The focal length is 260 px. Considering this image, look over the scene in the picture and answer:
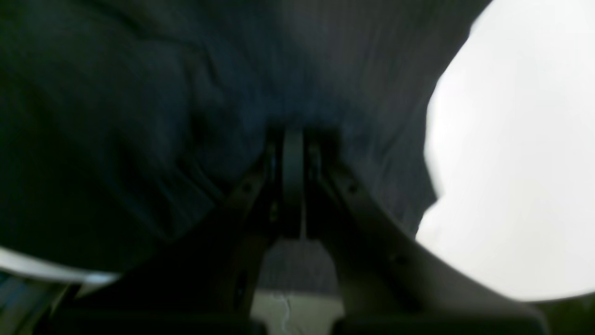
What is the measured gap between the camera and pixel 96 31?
0.12 metres

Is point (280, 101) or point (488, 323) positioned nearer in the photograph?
point (488, 323)

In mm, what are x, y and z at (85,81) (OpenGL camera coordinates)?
(-106, 43, -126)

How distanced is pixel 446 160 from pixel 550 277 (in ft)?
0.43

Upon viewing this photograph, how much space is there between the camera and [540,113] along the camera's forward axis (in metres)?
0.14

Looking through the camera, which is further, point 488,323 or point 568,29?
point 568,29

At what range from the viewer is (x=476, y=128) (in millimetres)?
146

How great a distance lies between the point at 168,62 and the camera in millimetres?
123

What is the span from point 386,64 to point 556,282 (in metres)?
0.21

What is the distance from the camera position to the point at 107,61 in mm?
122

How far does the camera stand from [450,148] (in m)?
0.15

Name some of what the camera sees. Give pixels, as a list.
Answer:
- t-shirt (139,117)

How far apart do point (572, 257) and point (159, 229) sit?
0.930 ft

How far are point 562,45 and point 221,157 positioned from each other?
0.19 metres

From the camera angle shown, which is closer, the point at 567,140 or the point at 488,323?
the point at 488,323

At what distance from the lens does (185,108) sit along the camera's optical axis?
13.2 centimetres

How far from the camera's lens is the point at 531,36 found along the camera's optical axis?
131mm

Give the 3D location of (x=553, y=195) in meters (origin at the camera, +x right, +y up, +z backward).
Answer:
(0.164, -0.018, -0.161)
